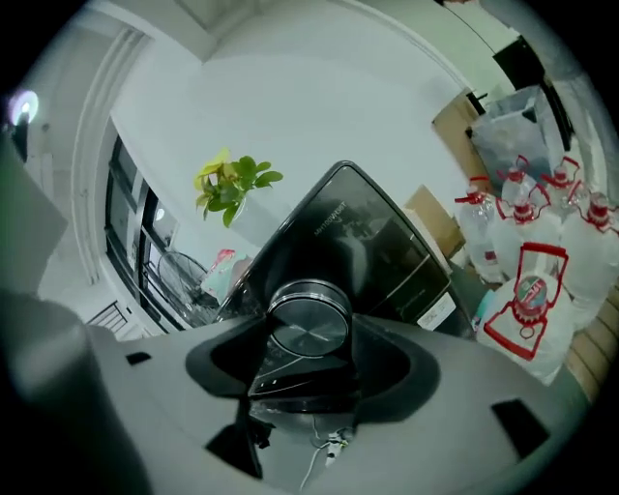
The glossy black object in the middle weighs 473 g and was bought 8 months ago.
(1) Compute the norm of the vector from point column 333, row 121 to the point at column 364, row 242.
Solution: 92.1cm
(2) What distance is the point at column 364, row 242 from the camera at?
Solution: 9.6cm
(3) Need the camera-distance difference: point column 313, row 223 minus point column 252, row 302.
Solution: -2.1cm
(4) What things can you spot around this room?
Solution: A glossy black object, a leafy green plant, large clear bottles with red handles, cardboard, a fan and a dark-framed window.
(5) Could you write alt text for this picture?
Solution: A fisheye view of a glossy black object in a pale-walled room, with a plant behind it and big bottles to the right.
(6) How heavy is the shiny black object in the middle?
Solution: 473 g
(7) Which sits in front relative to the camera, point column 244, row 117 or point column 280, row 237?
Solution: point column 280, row 237
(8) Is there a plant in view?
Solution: Yes, there is.
